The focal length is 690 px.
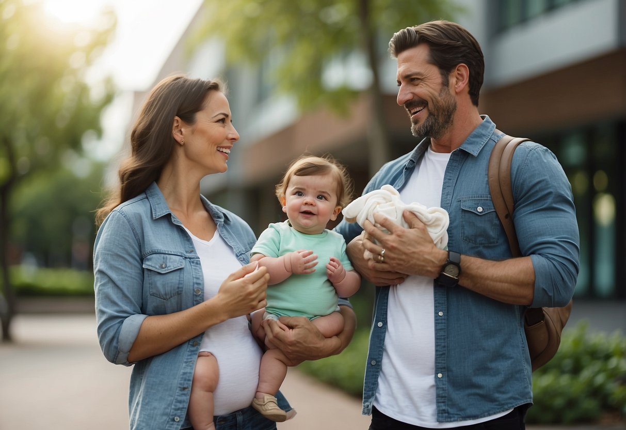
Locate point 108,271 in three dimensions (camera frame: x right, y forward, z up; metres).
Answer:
(-0.82, 2.76, -0.22)

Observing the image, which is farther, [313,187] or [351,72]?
[351,72]

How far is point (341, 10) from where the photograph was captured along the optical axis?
11.8 metres

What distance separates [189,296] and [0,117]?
14868 millimetres

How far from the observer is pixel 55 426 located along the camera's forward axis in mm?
8039

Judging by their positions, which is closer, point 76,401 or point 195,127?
point 195,127

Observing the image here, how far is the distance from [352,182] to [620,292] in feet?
39.4

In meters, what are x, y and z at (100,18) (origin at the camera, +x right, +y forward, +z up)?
(-5.09, 16.58, 4.72)

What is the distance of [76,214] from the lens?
161 ft

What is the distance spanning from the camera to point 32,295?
28.1 metres

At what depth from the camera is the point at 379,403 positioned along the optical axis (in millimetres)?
3057

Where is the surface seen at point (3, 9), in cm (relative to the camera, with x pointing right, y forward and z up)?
(-684, 1527, 455)

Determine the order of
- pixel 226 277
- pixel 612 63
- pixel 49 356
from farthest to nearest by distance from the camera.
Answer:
pixel 49 356 > pixel 612 63 > pixel 226 277

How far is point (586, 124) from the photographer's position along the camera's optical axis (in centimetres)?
1406

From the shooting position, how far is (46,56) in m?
16.1

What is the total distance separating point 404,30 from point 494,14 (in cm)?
1219

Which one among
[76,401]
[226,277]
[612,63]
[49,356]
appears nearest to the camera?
[226,277]

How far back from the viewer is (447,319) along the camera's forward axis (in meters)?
2.95

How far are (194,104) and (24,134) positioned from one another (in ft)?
49.8

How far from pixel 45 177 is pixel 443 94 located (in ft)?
56.0

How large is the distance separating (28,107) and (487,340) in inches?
608

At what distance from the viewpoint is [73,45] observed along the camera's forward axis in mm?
16625
